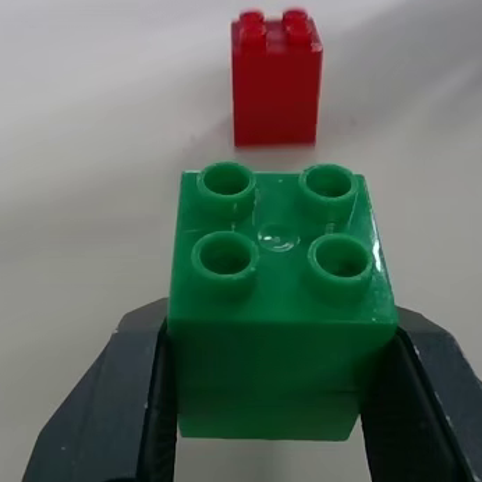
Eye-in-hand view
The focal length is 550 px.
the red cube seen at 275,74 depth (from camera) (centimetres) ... 20.7
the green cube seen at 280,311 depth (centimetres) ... 7.8
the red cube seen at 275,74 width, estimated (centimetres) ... 3.4
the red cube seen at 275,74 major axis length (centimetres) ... 5.2
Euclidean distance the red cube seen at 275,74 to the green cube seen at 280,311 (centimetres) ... 15.4
